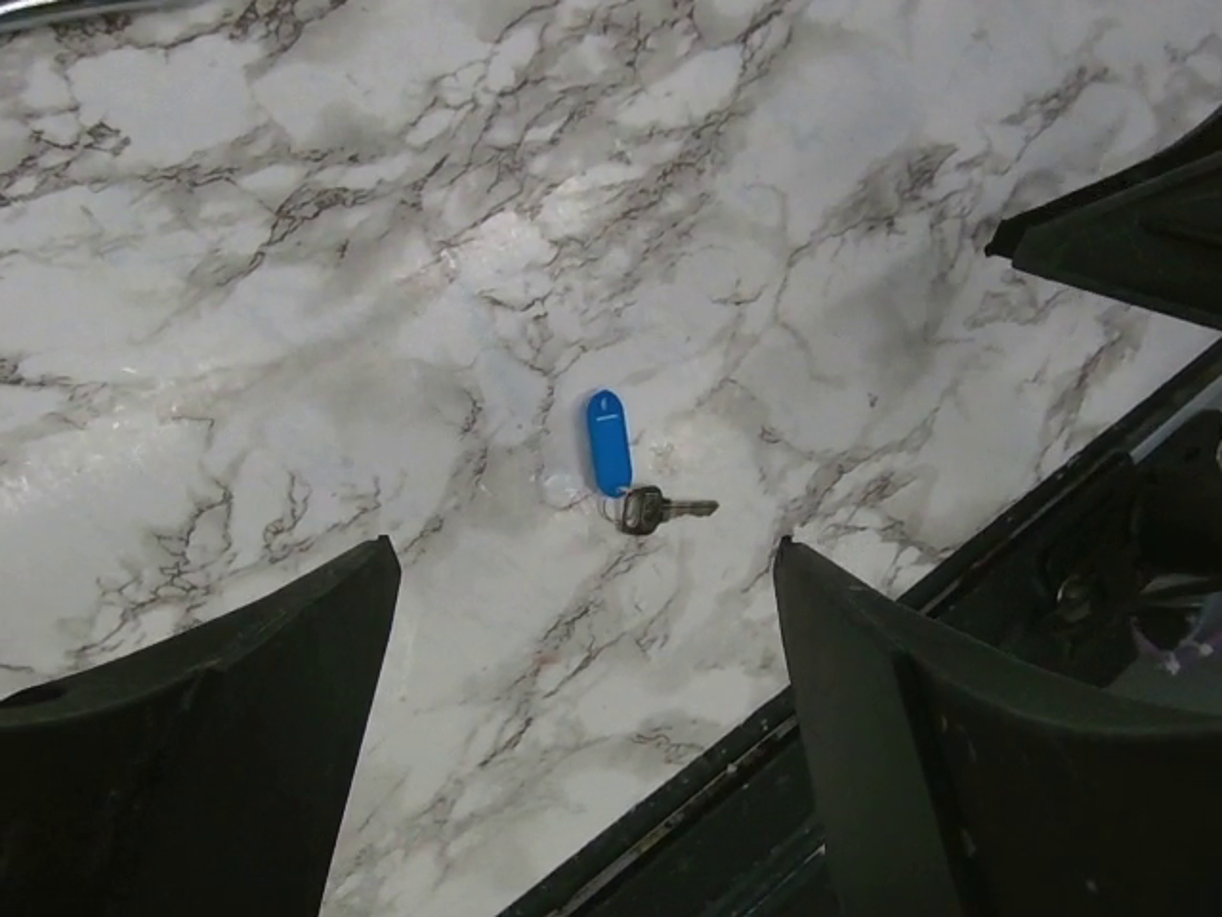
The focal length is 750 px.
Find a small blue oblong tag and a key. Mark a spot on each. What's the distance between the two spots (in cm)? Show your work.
Small blue oblong tag: at (604, 411), depth ≈ 33.6 cm
Key: at (646, 507), depth ≈ 35.3 cm
Difference in the image plane ≈ 4.8 cm
Depth difference = 35.3 − 33.6 = 1.7 cm
Straight-line distance = √(difference in the image plane² + depth difference²) = √(4.8² + 1.7²) = 5.1 cm
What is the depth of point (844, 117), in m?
0.39
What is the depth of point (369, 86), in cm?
29.8
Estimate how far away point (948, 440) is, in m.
0.43
